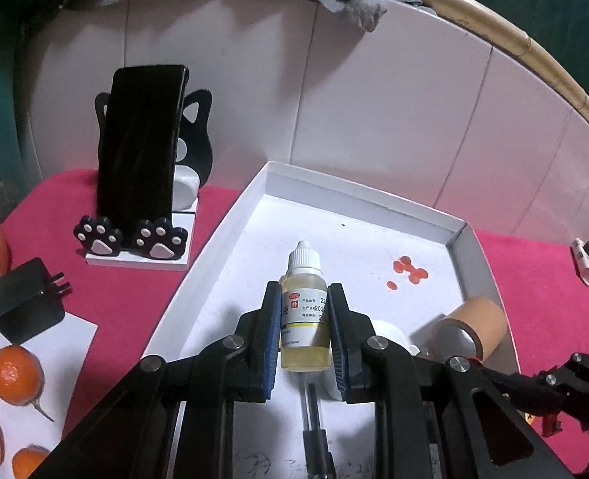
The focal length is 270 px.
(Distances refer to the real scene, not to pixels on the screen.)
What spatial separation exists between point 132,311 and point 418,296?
24.5cm

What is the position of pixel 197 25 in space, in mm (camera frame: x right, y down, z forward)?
(-94, -200, 187)

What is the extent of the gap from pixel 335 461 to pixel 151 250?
7.82 inches

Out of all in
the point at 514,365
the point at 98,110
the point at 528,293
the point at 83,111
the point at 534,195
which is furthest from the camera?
the point at 534,195

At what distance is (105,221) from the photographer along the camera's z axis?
17.2 centimetres

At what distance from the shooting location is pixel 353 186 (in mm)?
287

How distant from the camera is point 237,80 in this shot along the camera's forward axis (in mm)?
228

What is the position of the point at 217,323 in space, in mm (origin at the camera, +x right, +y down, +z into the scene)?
(-55, 61, 185)

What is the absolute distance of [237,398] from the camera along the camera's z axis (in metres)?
0.07

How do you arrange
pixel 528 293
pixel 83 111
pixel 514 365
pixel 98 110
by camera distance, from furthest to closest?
pixel 528 293 > pixel 83 111 > pixel 98 110 > pixel 514 365

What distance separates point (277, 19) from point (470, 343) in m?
0.31

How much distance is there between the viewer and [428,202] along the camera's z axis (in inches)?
12.59

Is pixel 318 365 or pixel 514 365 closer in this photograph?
pixel 318 365

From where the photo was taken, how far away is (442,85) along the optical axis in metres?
0.22

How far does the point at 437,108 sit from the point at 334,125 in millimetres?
117

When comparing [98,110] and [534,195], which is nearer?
[98,110]

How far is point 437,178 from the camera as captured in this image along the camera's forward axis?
0.30 metres

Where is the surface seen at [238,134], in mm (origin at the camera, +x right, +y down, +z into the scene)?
(-59, -108, 265)

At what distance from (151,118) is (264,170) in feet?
0.42

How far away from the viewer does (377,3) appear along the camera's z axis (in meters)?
0.16

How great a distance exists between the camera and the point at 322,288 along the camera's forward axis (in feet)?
0.38

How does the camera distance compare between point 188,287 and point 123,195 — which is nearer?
point 188,287

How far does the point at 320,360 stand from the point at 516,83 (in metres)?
0.36
